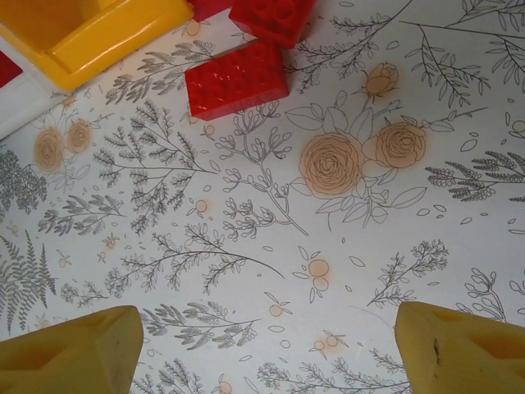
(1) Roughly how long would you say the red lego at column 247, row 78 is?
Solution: About 65 mm
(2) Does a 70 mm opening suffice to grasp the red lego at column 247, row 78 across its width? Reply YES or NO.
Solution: YES
